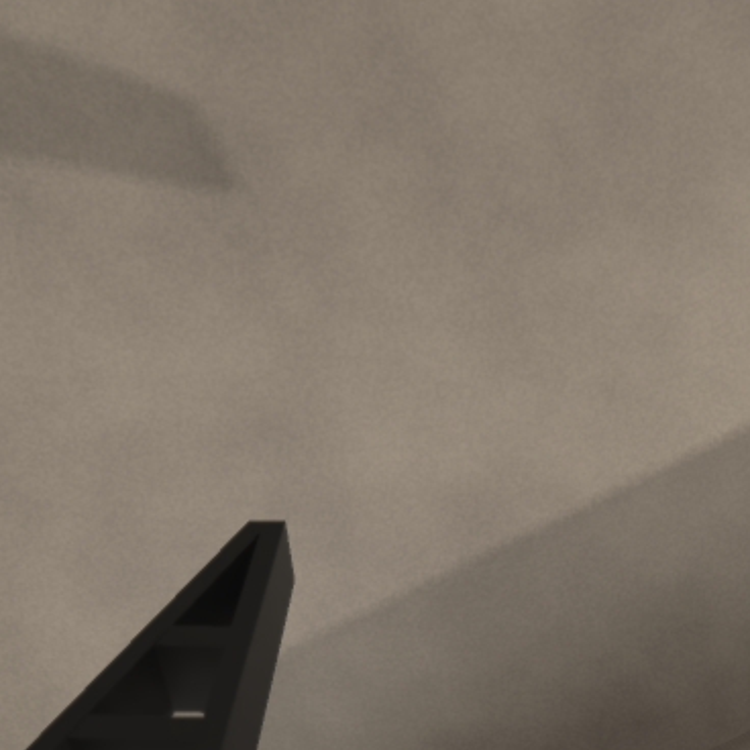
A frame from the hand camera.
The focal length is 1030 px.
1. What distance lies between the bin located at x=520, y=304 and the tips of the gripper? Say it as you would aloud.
six centimetres
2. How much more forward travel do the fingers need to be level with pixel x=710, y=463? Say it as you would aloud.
five centimetres
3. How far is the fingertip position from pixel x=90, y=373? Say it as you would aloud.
nine centimetres
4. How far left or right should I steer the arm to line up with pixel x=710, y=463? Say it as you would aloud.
right: two centimetres
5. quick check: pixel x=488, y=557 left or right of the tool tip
left
